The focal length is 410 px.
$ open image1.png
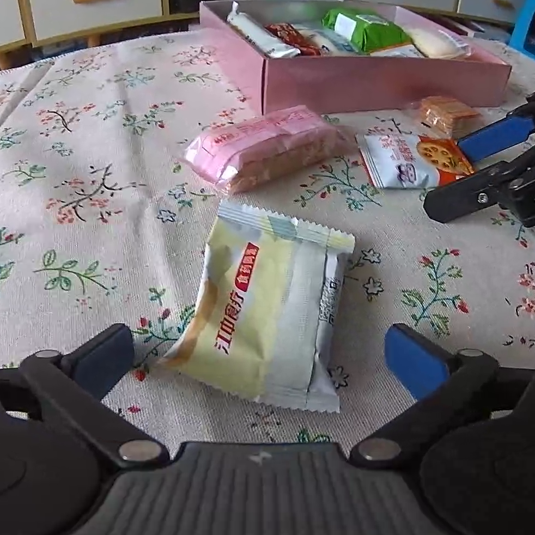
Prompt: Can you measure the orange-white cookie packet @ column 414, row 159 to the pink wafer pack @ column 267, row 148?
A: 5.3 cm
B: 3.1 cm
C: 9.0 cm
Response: C

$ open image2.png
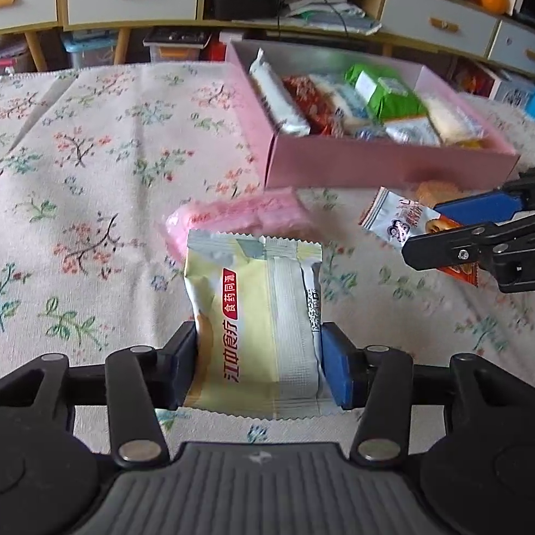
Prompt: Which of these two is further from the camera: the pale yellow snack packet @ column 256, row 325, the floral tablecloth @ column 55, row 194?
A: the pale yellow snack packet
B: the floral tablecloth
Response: B

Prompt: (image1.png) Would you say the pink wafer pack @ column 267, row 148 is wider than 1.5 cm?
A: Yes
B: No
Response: A

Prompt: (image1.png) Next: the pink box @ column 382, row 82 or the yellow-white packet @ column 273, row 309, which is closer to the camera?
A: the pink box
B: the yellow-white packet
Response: B

